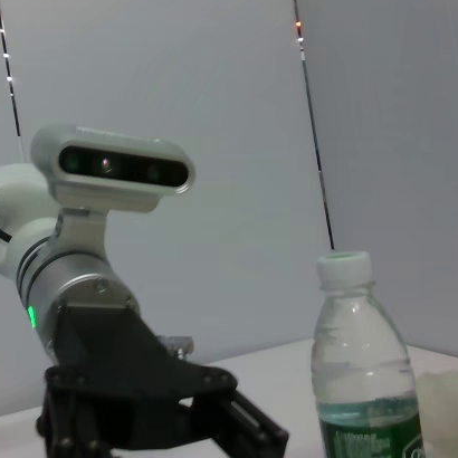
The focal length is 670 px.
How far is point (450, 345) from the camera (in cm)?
77.6
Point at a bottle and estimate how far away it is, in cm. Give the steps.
Position in the image: (362, 373)
Edges: (312, 364), (406, 351)
Size in the image = √((406 - 312)² + (364 - 351)²) = 95 px
True size ≈ 5.5 cm
Depth = focal length · true size / size in the image = 670 · 5.5 / 95 = 38.8 cm
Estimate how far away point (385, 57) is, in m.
0.801
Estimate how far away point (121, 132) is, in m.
0.883
